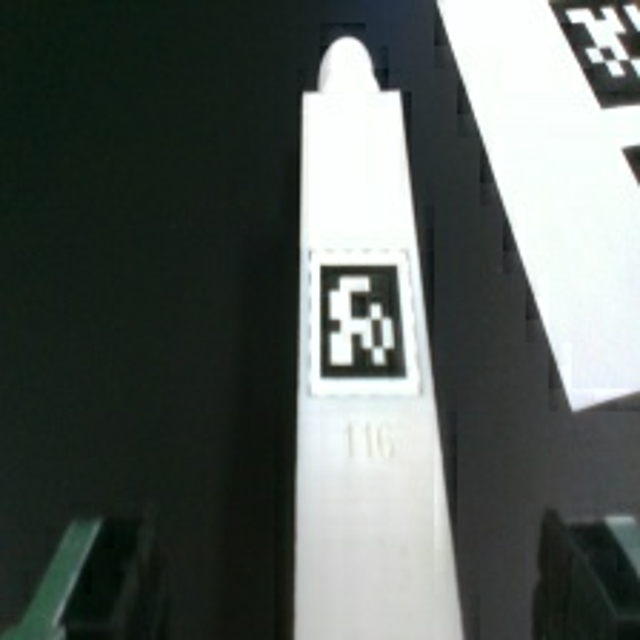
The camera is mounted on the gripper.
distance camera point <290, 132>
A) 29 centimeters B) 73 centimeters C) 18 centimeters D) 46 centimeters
C

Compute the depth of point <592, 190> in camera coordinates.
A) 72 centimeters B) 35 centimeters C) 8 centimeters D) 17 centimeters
D

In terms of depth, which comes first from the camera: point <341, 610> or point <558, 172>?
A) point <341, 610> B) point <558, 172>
A

